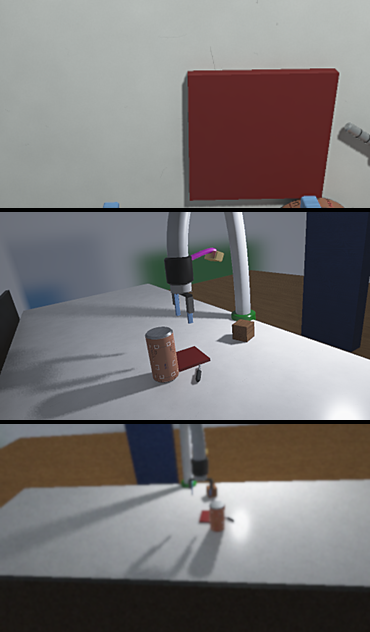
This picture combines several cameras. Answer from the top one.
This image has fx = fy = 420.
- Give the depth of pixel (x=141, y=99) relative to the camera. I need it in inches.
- Approx. 10.5in.
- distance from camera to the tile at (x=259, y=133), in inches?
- Approx. 10.6in.
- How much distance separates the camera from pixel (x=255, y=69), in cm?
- Approx. 25.9cm.
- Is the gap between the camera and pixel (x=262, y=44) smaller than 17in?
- Yes.
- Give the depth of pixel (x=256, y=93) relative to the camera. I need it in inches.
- Approx. 10.1in.
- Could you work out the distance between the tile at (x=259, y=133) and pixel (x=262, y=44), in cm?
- Approx. 5.7cm.
